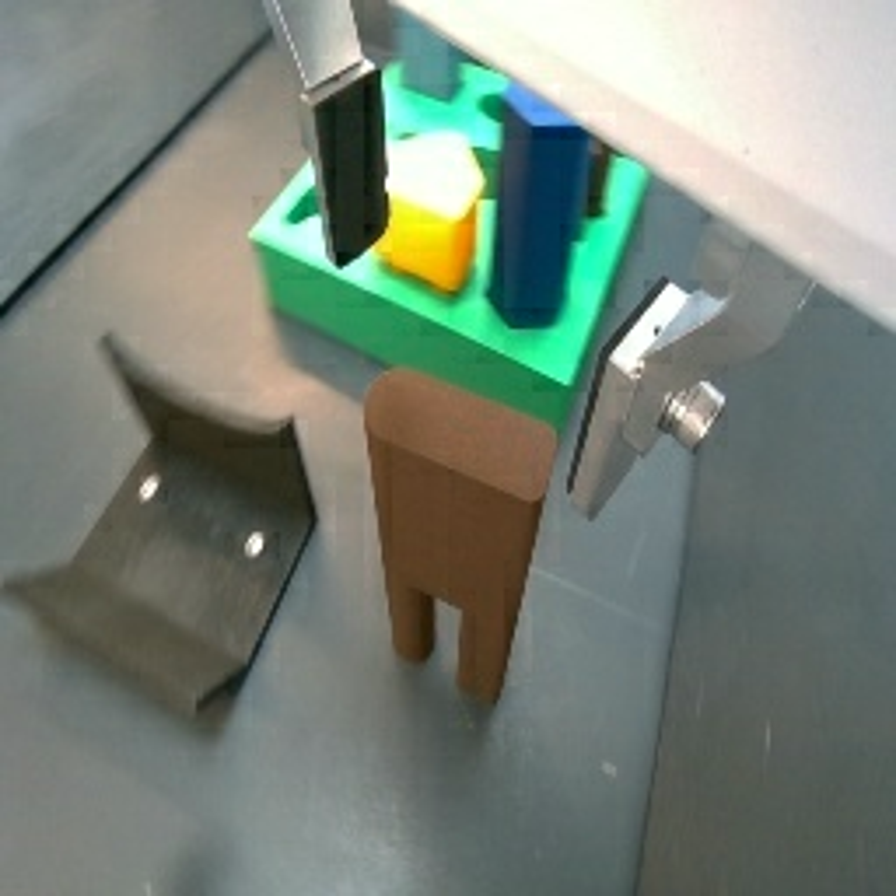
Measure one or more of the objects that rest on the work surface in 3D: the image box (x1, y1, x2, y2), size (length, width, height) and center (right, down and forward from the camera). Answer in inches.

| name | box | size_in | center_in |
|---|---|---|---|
| brown two-pronged block | [364, 368, 556, 704] | [2.4, 1.0, 6.0] | [0.1, 1.6, 9.2] |

